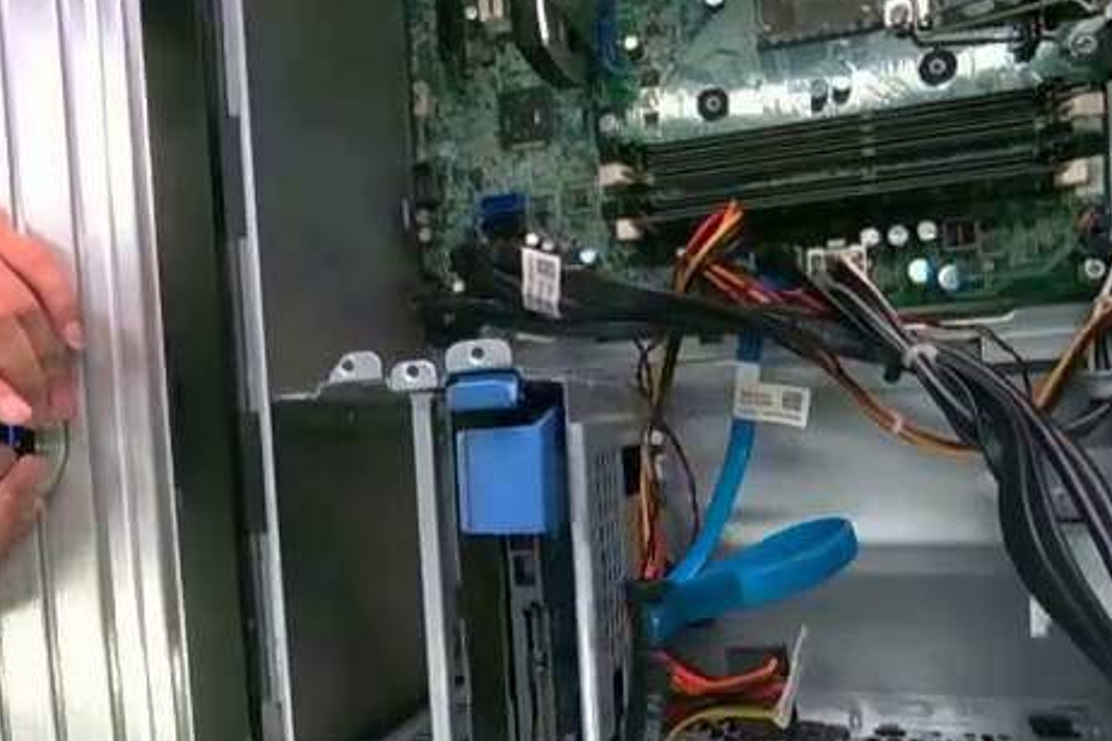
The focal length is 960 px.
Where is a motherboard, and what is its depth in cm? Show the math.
Pixel: (865, 54)
Edge pixels: (412, 87), (1103, 87)
Size in pixels = 1103 - 412 = 691 px
Actual size ≈ 24.1 cm
Distance from the camera = focal length * actual size / size in pixels = 960 * 24.1 / 691 = 33.5 cm
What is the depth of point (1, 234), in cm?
46.5
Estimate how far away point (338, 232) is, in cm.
30.6
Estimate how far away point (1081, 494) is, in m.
0.239
